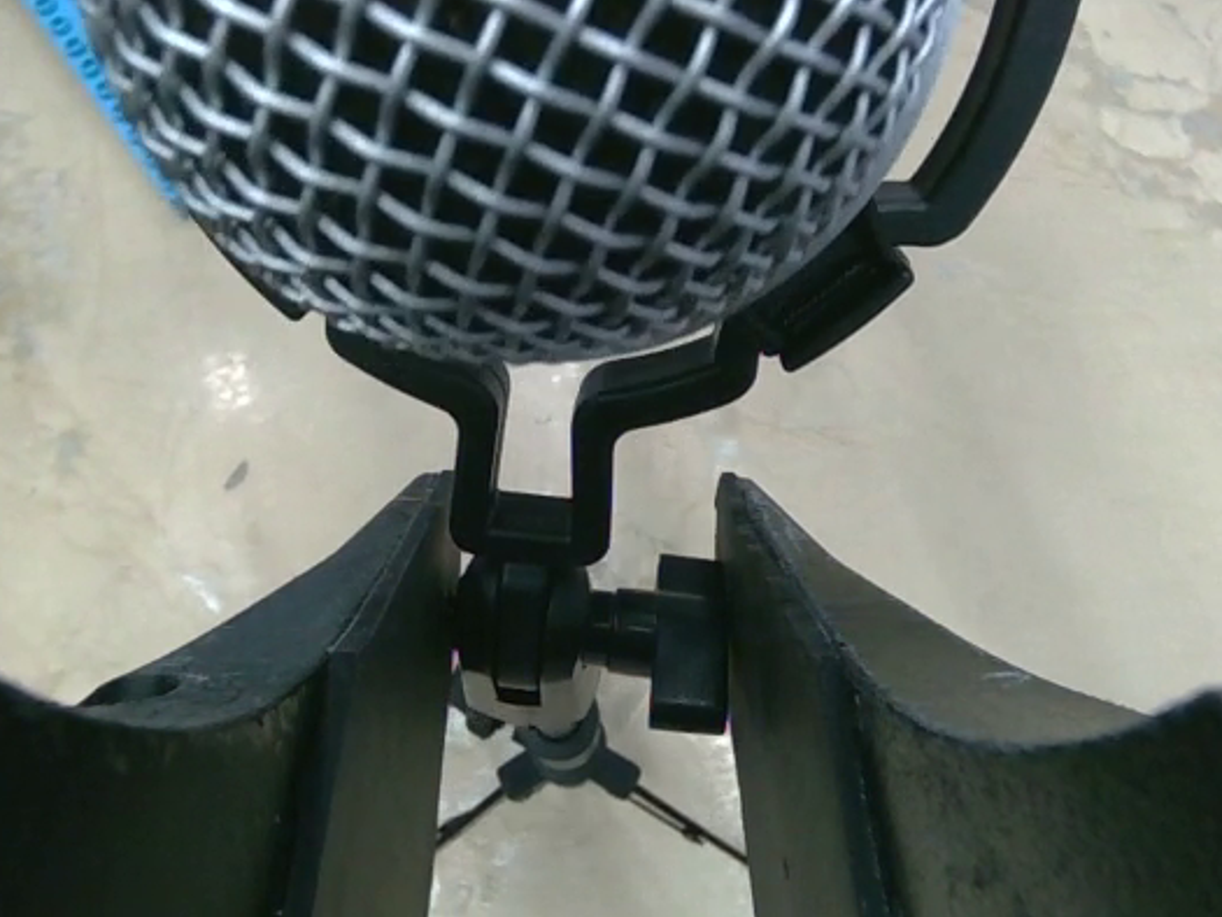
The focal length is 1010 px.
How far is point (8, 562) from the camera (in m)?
0.43
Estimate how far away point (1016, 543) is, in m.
0.41
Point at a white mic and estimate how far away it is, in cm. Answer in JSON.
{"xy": [520, 47], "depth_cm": 7.1}
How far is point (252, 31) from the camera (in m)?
0.07
